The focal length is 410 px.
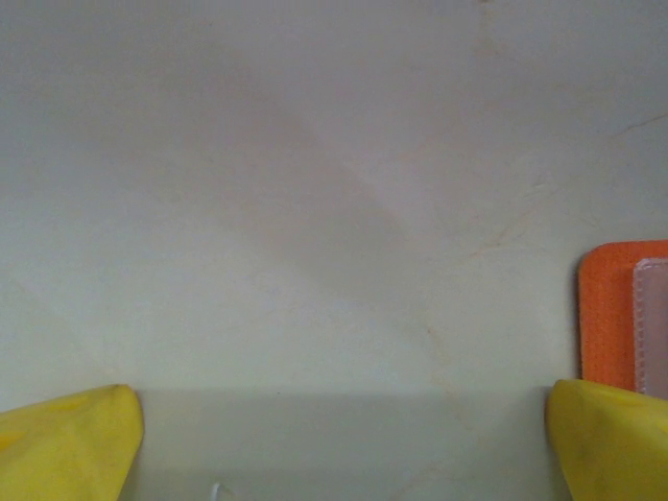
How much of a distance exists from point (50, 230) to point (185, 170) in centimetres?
3.5

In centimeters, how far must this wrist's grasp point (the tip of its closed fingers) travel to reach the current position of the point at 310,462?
1.6

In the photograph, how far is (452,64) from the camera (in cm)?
9.6

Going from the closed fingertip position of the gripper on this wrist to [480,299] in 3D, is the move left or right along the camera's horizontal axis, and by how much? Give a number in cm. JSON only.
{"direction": "right", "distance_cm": 3.2}

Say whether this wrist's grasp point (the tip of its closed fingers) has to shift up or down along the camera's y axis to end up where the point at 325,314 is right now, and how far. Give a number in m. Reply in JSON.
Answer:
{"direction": "up", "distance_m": 0.020}

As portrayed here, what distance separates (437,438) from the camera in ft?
0.308

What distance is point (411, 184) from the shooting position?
9.5 centimetres

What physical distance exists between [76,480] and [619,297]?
0.388ft

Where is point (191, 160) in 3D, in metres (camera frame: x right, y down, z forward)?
(-0.033, -0.021, 0.095)

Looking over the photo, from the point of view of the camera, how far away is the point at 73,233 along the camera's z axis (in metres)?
0.095

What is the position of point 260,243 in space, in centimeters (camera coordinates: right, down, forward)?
(-1.7, -0.1, 9.5)

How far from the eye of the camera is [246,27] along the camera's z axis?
9.6 centimetres

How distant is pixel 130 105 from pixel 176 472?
8.6 centimetres

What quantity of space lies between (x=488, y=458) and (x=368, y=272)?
5.1cm

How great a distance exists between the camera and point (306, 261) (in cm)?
9.5

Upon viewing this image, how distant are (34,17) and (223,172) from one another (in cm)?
5.8

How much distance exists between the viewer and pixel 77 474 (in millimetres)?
74

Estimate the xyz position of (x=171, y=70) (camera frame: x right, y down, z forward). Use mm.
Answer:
(-38, -42, 96)

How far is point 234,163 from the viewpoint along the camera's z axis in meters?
0.095

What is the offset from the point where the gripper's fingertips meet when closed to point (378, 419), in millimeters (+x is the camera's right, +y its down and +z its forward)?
(9, 4, 1)

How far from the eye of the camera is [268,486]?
0.308 ft
